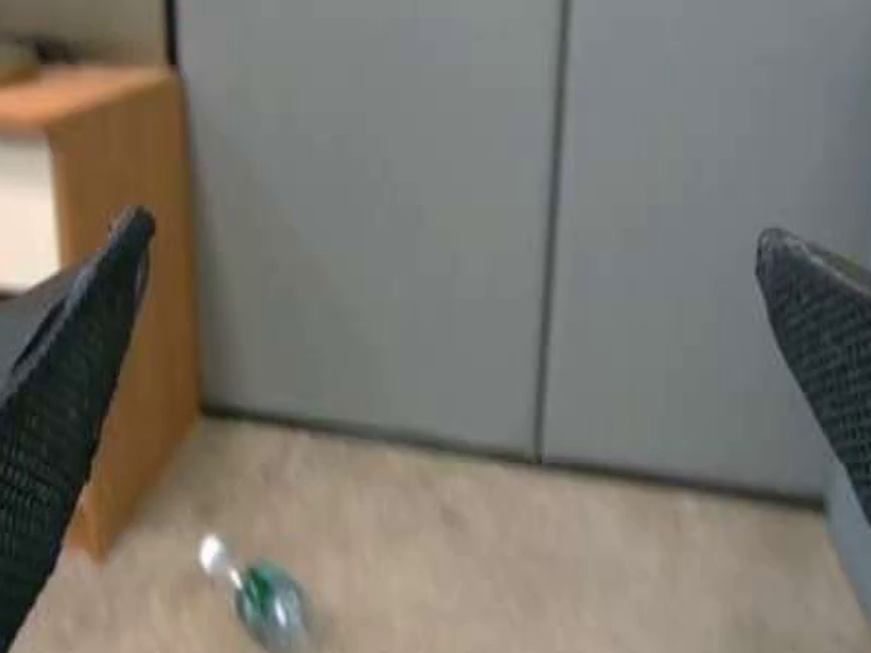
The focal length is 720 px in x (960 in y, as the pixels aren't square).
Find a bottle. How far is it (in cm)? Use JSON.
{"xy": [264, 601], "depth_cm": 74.3}
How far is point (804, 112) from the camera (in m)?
0.862
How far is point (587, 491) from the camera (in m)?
1.005
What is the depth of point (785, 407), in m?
0.951
